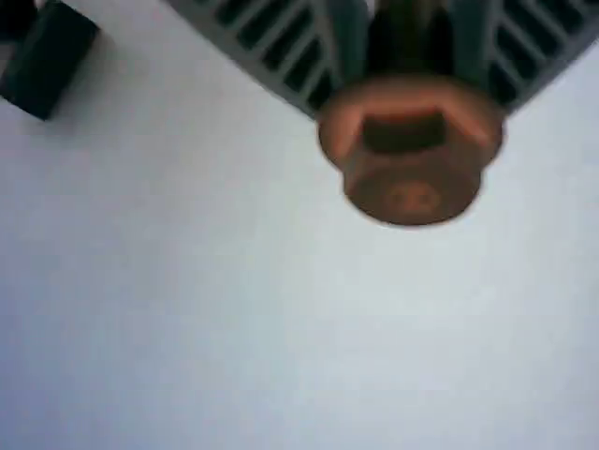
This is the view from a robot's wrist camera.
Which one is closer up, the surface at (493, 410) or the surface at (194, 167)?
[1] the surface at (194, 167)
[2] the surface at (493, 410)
1
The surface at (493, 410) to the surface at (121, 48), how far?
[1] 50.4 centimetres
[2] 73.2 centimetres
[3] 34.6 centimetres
3
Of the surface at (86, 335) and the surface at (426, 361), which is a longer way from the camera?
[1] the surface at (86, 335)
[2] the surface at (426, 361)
2
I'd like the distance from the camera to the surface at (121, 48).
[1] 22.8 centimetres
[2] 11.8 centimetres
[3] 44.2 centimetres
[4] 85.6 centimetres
1
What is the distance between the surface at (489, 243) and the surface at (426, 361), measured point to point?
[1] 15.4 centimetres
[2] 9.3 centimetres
2
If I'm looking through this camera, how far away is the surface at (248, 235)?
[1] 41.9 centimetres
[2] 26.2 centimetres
2
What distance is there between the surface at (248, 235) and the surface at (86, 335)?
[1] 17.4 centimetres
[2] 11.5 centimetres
2
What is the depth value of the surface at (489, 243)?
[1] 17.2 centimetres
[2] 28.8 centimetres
2
